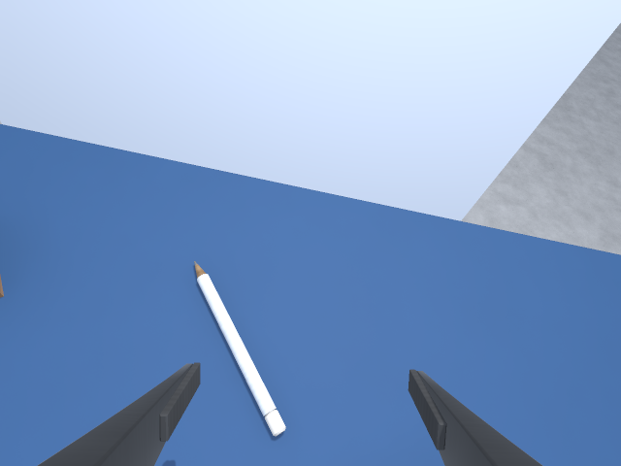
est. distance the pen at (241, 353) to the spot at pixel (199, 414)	0.04 m
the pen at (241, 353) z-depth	0.21 m
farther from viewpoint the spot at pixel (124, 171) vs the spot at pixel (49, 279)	the spot at pixel (124, 171)
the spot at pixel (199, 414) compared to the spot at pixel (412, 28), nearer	the spot at pixel (199, 414)
